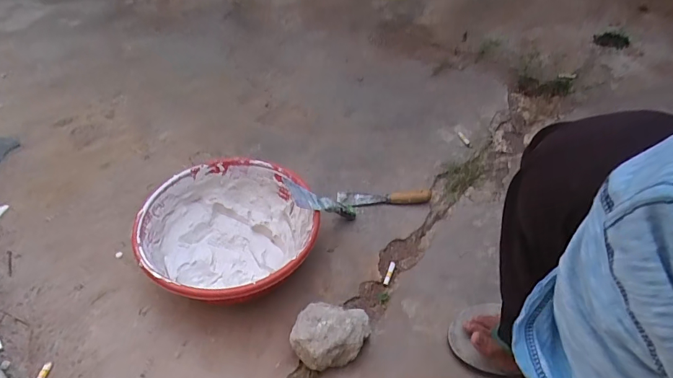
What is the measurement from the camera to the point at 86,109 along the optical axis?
97.8cm

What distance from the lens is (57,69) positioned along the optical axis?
1062 millimetres

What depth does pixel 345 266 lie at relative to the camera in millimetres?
691

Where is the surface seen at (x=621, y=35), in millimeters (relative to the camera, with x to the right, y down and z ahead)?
(903, -488, 1350)

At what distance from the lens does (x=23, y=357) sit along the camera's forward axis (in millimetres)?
574

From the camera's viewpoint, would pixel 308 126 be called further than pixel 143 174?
Yes

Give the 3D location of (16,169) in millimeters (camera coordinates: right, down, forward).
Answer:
(-636, -39, 847)

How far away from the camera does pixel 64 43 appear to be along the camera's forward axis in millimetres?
1321

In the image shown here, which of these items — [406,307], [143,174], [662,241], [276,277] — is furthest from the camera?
[143,174]

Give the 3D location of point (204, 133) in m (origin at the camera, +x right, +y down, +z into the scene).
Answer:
(-0.297, -0.124, 0.956)

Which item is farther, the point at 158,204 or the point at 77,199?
the point at 77,199

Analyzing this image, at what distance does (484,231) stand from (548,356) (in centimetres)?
48.1

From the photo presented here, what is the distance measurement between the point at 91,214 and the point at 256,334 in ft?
1.268

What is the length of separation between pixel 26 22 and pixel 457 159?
1.339m

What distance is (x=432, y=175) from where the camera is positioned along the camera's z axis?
0.857m

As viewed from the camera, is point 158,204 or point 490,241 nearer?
point 158,204

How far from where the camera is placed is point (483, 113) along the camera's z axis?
1018mm

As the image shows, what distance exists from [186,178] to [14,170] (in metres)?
0.413

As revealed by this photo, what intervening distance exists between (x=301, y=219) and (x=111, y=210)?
35.6cm

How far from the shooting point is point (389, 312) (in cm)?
63.8

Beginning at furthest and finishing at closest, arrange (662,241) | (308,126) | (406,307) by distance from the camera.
(308,126) > (406,307) > (662,241)

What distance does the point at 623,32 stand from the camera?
137.1 centimetres

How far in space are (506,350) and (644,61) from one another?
1.117 m
